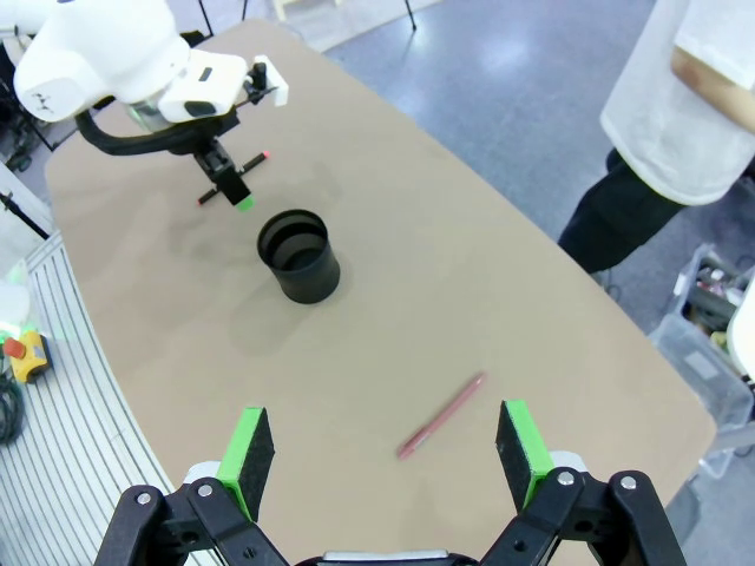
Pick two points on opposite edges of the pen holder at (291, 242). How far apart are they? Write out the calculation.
Physical size ≈ 11.7 cm
Edge pixels: (275, 215), (328, 293)
Size in pixels = √((328 − 275)² + (293 − 215)²) = 94 px
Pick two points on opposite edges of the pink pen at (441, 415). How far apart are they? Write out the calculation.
Physical size ≈ 14.2 cm
Edge pixels: (398, 457), (485, 374)
Size in pixels = √((485 − 398)² + (457 − 374)²) = 120 px
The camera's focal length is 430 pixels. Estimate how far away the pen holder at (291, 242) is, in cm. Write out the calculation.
Depth = focal length × physical size / size in pixels = 430 × 11.7 / 94 = 53.5 cm
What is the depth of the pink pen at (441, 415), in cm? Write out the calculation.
Depth = focal length × physical size / size in pixels = 430 × 14.2 / 120 = 50.9 cm
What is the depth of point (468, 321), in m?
0.527
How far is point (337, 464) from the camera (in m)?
0.473
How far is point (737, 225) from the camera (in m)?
1.548
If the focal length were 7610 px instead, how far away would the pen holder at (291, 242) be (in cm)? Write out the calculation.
Depth = focal length × physical size / size in pixels = 7610 × 11.7 / 94 = 947.2 cm
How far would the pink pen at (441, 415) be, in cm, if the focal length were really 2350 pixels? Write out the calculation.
Depth = focal length × physical size / size in pixels = 2350 × 14.2 / 120 = 278.1 cm
